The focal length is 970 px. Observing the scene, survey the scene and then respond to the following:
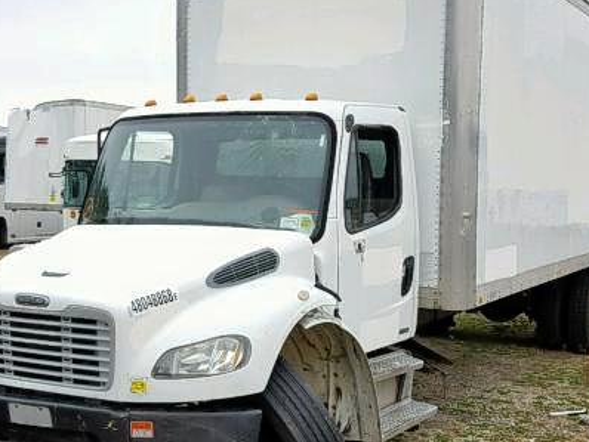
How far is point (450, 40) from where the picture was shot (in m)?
6.86

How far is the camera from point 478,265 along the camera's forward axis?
717 cm

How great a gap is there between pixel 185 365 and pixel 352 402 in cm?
147

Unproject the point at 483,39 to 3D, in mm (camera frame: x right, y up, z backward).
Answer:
(1372, 1325, -7099)

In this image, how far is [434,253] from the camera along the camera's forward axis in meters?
6.94

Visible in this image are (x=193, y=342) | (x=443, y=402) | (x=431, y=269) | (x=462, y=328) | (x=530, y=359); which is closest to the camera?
(x=193, y=342)

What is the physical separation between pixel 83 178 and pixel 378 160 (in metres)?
3.43

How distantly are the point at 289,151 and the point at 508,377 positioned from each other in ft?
15.1

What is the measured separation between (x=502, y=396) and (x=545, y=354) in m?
2.40

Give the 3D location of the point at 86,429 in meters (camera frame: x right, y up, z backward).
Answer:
(-1.06, -1.06, -4.90)

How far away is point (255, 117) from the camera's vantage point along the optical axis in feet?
20.3

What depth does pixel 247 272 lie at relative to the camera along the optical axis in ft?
17.5

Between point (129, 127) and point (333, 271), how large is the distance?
174 centimetres

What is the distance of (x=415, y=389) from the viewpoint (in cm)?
865

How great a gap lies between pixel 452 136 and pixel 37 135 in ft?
57.6

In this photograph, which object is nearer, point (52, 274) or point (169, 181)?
point (52, 274)

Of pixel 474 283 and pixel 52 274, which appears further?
pixel 474 283

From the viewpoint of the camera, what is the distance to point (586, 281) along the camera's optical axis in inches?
422

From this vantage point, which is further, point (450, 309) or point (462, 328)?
point (462, 328)

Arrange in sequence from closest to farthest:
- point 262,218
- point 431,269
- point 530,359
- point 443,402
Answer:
point 262,218 → point 431,269 → point 443,402 → point 530,359

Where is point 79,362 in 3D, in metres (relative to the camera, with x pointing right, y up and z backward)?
(-1.11, -0.73, -4.95)

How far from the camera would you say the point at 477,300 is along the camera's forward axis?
23.4 ft

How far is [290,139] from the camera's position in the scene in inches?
239
